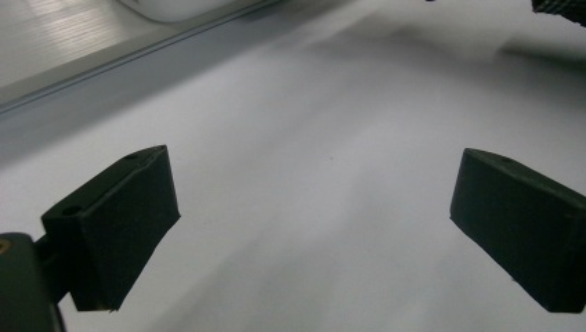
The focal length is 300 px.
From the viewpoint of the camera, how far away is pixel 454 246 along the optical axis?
141 mm

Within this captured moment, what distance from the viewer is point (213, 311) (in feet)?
0.390

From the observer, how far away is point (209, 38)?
235 millimetres

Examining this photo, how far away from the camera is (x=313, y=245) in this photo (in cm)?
13.8

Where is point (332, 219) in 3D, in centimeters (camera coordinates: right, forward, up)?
(1.9, 14.7, -2.6)

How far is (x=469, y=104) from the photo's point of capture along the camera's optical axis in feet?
0.677

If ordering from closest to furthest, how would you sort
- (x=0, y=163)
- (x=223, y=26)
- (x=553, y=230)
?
(x=553, y=230)
(x=0, y=163)
(x=223, y=26)

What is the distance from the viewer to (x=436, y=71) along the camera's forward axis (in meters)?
0.226

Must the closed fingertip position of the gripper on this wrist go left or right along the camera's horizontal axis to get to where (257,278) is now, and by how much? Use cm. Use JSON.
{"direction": "left", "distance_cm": 2.5}

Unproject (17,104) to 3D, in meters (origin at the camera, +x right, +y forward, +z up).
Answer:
(-0.163, 0.176, 0.037)

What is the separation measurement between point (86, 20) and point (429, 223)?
0.858 ft

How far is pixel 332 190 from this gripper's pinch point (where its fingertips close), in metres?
0.048

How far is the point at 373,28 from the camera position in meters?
0.259

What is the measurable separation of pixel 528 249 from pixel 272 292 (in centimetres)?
9.0

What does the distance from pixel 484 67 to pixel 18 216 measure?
0.311m

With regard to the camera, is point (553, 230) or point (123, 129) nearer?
point (553, 230)

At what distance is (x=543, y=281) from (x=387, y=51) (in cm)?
20.8

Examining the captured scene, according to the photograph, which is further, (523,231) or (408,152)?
(408,152)

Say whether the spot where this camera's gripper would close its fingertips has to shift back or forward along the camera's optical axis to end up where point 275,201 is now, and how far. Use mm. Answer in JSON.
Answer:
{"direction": "forward", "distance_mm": 39}

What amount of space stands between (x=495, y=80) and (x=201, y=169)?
0.221 m

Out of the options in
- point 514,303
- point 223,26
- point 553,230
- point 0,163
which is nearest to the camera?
point 553,230

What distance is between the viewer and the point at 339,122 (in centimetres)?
18.7

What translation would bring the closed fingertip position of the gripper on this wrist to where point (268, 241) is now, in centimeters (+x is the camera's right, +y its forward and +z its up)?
(-2.1, 2.6, -3.3)

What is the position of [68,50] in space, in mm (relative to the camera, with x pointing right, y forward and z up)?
(-144, 191, 74)

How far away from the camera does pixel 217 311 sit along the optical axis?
119 millimetres

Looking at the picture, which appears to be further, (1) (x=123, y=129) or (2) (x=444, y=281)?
(1) (x=123, y=129)

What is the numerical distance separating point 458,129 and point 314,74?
0.103 m
